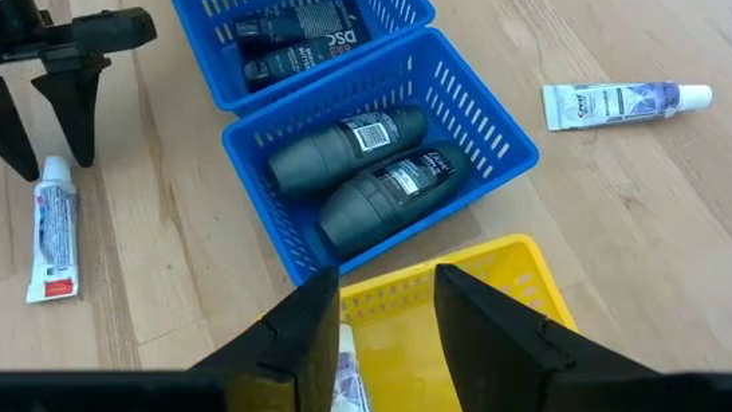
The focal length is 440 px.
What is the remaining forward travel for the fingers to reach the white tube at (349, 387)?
8.5 cm from the fingertips.
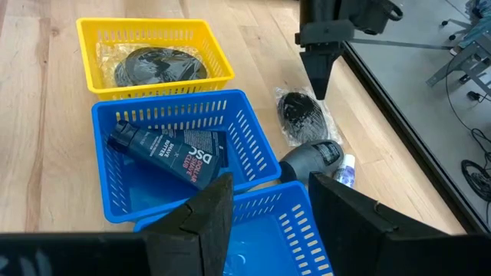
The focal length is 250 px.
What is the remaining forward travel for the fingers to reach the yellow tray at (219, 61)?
23.1 cm from the fingertips.
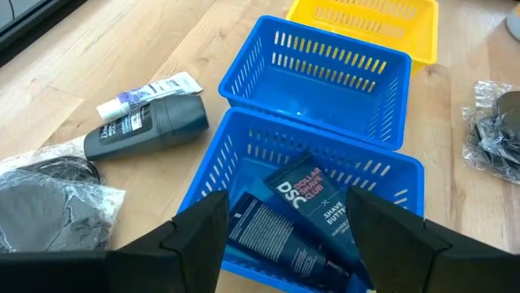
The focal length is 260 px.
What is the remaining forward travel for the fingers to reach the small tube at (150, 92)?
17.1 cm from the fingertips.
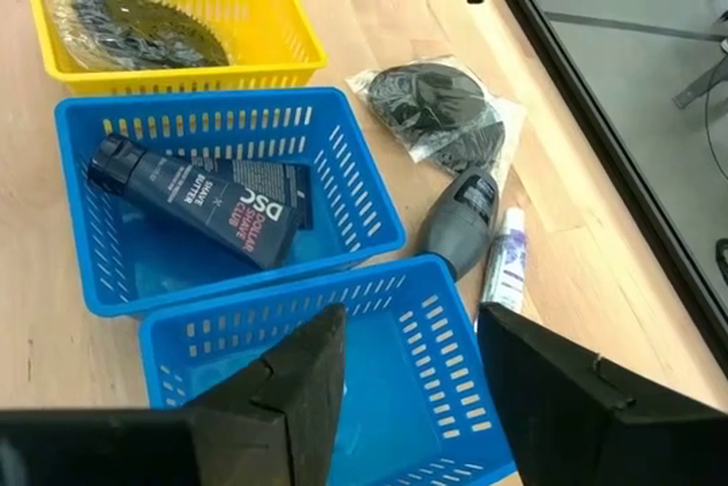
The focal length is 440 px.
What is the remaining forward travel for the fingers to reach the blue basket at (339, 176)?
17.9 cm from the fingertips.
